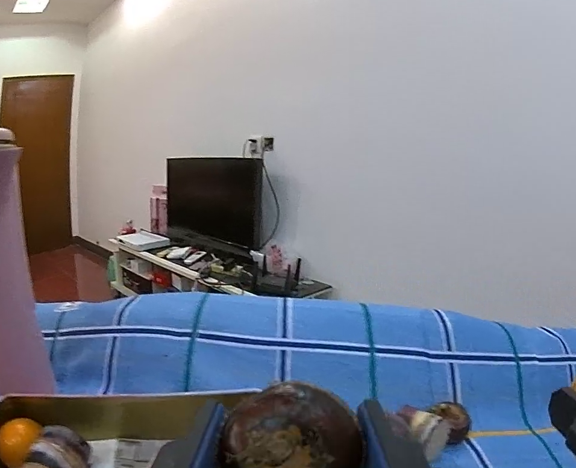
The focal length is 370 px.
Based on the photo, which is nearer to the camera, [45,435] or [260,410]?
[260,410]

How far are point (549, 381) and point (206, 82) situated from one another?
229.3 cm

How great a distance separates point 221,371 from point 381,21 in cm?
160.2

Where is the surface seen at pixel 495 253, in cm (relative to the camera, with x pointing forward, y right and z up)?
(118.9, 74.8, -3.6)

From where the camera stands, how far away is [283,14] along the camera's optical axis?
5.654 feet

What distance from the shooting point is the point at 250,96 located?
6.275 ft

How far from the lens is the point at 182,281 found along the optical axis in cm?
180.8

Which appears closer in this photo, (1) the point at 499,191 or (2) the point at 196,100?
(1) the point at 499,191

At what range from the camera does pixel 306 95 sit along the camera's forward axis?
168.1 centimetres

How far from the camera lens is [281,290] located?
4.868 ft

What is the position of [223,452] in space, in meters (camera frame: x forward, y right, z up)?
(0.093, -0.019, -0.063)

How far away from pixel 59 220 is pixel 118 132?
5.262 feet

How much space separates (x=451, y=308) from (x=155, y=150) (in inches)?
88.02

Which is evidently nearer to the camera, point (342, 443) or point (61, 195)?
point (342, 443)

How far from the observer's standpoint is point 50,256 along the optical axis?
345.4cm

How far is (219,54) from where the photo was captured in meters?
2.05

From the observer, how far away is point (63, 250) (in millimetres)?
3763

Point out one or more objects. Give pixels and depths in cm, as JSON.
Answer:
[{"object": "dark fruit", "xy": [292, 453], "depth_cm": 8.7}]
